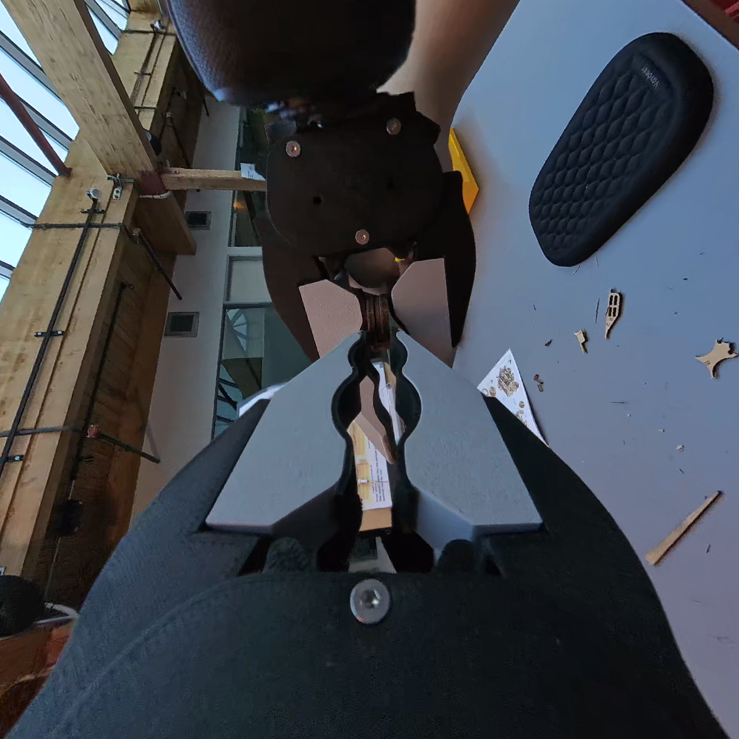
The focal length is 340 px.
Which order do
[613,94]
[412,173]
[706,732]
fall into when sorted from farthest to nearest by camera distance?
[613,94], [412,173], [706,732]

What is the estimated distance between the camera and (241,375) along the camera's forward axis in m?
4.855

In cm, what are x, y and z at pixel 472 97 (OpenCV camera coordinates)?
(17.6, -45.9, 55.9)

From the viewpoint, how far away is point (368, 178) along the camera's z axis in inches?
5.29

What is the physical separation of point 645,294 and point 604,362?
0.077 metres

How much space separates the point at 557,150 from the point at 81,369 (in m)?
4.016

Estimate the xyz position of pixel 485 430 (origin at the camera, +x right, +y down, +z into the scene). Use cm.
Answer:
(2.9, 1.5, 8.4)

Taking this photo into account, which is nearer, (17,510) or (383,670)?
(383,670)

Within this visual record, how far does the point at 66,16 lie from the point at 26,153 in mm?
1896

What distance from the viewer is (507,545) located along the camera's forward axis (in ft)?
0.199

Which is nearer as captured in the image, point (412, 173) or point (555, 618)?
point (555, 618)

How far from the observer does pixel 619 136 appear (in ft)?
0.917

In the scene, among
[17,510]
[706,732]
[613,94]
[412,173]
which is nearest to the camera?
[706,732]

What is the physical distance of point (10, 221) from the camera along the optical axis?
3856mm

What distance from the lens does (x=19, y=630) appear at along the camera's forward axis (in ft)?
7.104

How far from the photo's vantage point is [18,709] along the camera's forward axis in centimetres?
272.7

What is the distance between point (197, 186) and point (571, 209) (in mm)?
5374

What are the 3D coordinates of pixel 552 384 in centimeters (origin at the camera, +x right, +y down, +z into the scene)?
(22.9, 1.8, 41.6)

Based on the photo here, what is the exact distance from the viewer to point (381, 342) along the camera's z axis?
0.156m

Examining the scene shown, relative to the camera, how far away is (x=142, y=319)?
4.845m

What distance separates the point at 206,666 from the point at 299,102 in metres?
0.099

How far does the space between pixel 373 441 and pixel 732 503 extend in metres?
0.272

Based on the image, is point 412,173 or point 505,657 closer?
point 505,657
